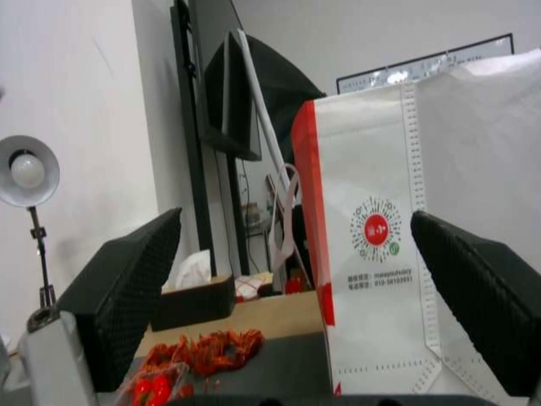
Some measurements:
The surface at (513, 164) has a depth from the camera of 214mm.
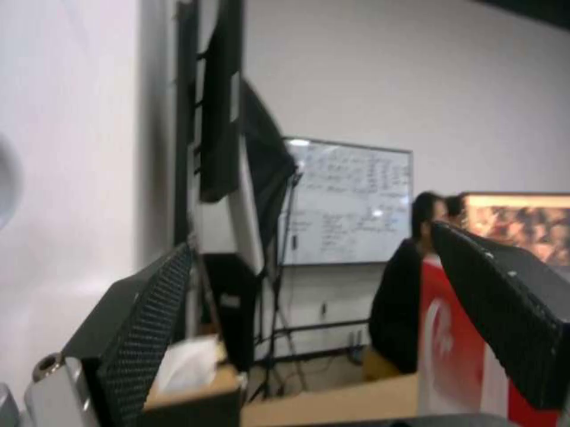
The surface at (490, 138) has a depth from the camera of 3632mm.
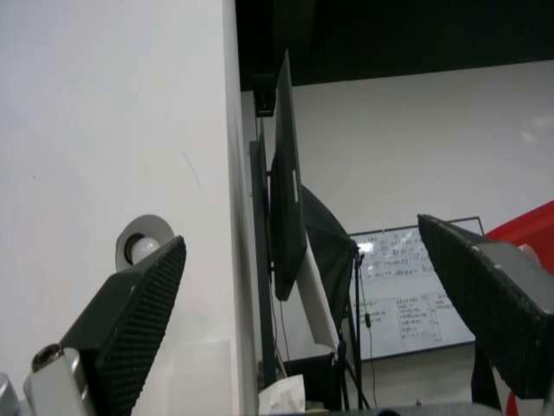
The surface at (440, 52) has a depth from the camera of 3446mm.
